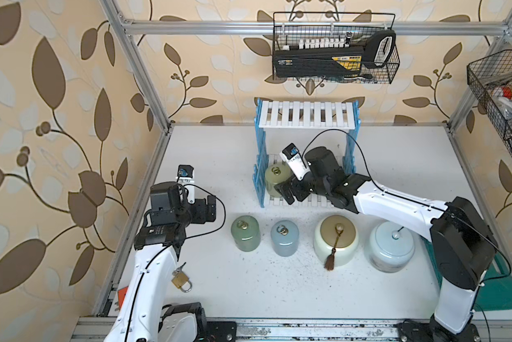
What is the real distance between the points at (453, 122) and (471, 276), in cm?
90.4
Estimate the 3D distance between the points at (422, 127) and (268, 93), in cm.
64.1
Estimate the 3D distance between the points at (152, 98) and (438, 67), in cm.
105.0
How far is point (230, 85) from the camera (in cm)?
111.8
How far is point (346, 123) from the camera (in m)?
0.853
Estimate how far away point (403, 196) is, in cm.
57.7
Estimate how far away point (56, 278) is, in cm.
71.3
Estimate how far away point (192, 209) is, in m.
0.731
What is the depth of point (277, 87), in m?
1.135
